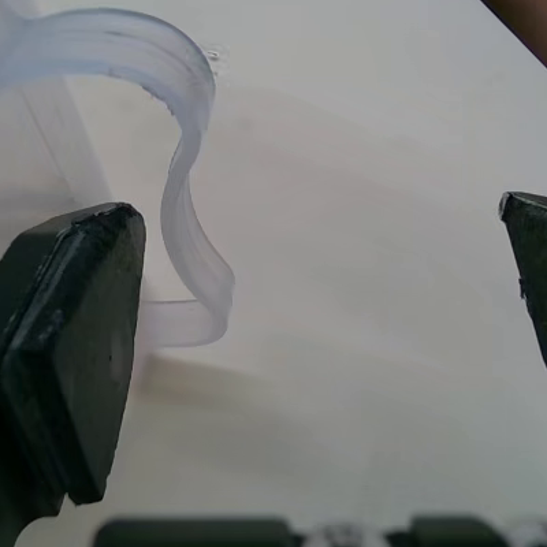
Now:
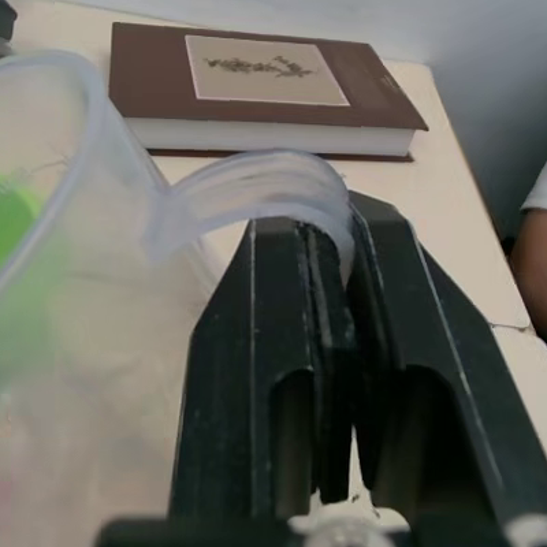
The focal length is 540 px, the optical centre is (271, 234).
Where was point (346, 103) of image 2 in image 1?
out of view
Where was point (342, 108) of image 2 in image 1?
out of view
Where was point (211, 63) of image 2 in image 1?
out of view
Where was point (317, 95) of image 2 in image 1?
out of view
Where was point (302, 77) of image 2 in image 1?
out of view
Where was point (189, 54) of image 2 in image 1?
out of view
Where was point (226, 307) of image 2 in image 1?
on the gripper
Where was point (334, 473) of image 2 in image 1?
on the gripper
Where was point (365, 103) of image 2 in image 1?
out of view
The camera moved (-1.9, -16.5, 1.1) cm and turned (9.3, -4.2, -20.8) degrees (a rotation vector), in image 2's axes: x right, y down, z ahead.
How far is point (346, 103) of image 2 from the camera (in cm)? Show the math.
In image 1: out of view, so can't triangulate
Depth by eye: about 49.7 cm
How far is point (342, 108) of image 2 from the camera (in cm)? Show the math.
In image 1: out of view, so can't triangulate
Depth by eye: about 49.1 cm
